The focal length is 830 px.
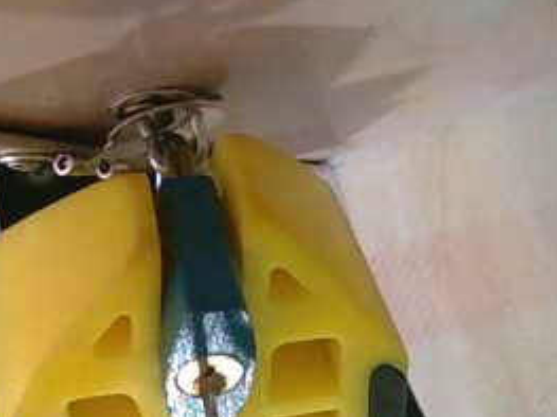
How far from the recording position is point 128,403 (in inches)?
4.30

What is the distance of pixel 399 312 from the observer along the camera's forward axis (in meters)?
0.614

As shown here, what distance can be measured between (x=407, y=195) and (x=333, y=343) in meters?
0.374

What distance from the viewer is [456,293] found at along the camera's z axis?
432 millimetres

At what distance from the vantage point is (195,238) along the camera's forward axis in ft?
0.329

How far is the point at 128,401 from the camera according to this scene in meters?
0.109

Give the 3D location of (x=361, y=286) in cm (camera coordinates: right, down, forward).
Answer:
(1.1, 1.1, 11.8)

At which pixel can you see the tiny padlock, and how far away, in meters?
(198,276), 0.098 meters

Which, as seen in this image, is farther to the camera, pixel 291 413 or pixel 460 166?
pixel 460 166

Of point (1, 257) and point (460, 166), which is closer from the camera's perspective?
point (1, 257)

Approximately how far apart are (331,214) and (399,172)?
1.213 ft

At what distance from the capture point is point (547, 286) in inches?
12.00

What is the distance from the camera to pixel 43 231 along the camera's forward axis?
0.113 m

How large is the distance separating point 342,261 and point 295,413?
22 mm

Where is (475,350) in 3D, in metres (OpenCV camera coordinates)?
(0.099, 0.072, 0.429)

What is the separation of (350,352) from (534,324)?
0.236 m

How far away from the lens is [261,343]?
10.9 centimetres
